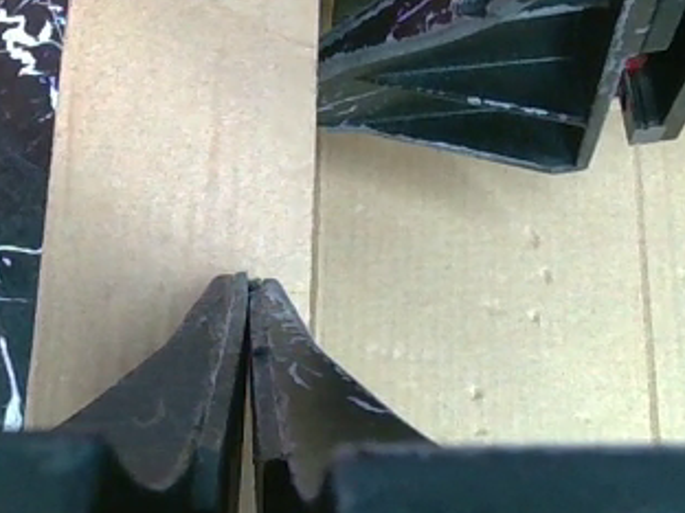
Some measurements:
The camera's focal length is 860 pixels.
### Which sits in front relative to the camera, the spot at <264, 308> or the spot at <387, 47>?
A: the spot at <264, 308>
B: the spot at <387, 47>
A

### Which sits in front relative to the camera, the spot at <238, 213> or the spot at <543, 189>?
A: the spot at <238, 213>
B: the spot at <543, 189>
A

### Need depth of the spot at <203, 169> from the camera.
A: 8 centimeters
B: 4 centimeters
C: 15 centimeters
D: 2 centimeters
C

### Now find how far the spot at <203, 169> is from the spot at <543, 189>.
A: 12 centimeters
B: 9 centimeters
A

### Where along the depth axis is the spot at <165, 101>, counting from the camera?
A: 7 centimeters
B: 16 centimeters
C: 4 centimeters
B

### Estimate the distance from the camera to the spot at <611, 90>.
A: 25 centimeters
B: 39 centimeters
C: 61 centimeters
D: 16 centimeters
D

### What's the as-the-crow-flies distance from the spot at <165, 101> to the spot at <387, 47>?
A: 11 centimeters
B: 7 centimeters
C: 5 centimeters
C

